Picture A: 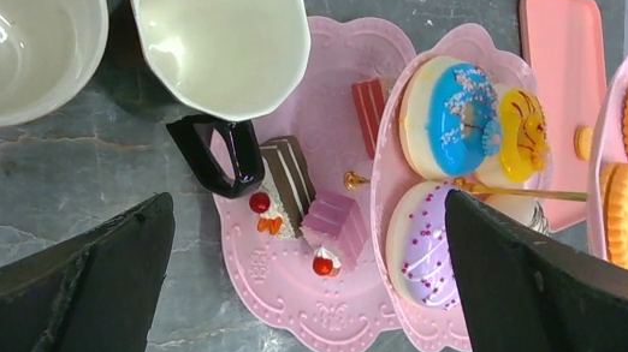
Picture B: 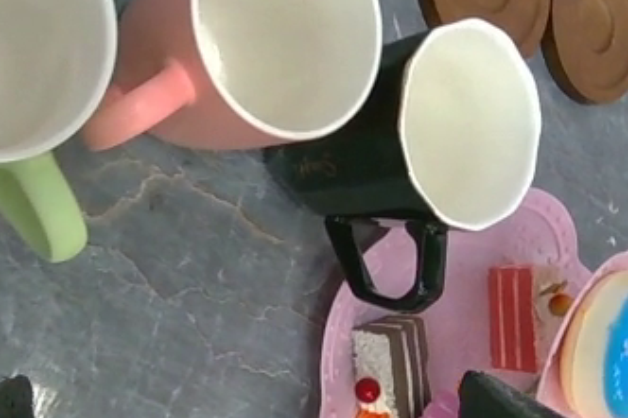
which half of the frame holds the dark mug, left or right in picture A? left
